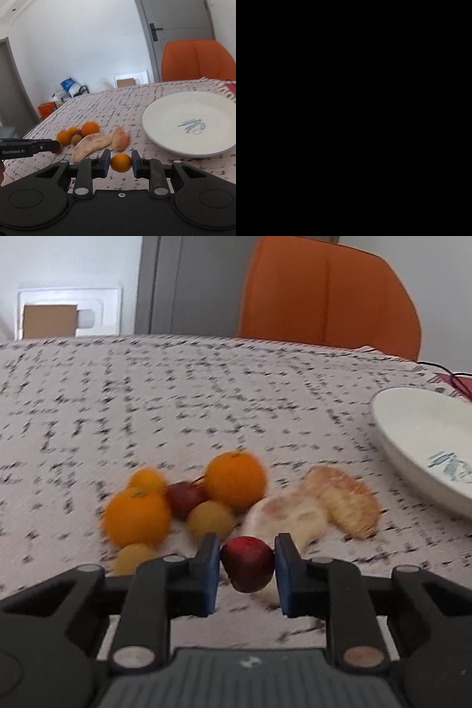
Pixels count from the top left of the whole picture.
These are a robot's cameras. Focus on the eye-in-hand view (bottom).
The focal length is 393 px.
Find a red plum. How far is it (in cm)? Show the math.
Location: (247, 563)
Opposite edges: (247, 536), (247, 593)
Size in pixels = 593 - 536 = 57 px
Actual size ~ 2.0 cm
Depth = focal length * actual size / size in pixels = 393 * 2.0 / 57 = 13.8 cm
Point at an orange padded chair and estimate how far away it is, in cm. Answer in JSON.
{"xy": [330, 299], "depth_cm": 84.6}
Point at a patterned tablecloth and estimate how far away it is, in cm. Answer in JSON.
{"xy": [54, 425], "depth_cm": 29.4}
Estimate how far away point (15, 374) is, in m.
0.36
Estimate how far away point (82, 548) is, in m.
0.21
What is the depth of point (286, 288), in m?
0.75
